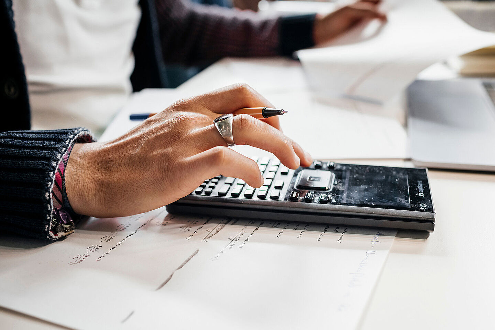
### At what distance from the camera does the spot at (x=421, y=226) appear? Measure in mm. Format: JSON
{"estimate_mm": 342}

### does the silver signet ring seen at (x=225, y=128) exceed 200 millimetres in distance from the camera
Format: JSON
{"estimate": true}

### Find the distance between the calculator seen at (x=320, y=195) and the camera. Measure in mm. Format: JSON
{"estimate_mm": 369}

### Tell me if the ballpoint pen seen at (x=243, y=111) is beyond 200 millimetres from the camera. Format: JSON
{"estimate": true}

